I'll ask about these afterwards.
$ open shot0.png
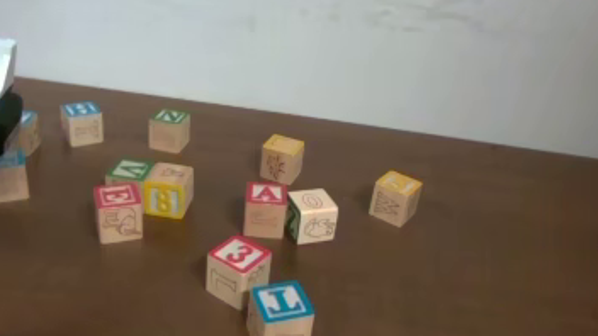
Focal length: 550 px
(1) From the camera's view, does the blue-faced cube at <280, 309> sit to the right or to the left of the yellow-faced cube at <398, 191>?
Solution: Left
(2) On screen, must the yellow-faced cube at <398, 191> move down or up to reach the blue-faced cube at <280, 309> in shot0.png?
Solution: Down
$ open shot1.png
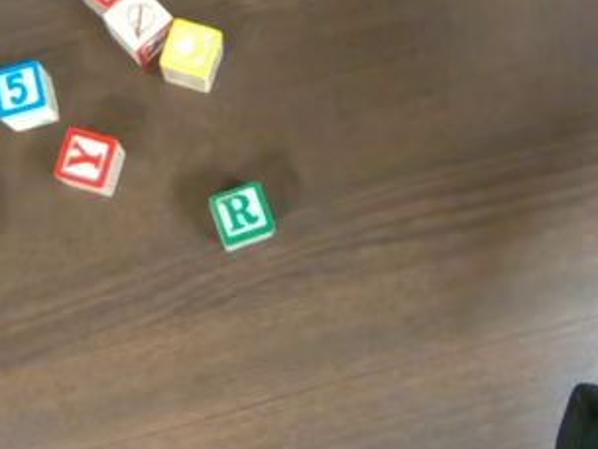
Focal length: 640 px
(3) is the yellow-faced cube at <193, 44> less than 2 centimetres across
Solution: No
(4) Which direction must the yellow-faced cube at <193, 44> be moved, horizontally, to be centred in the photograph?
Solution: Right
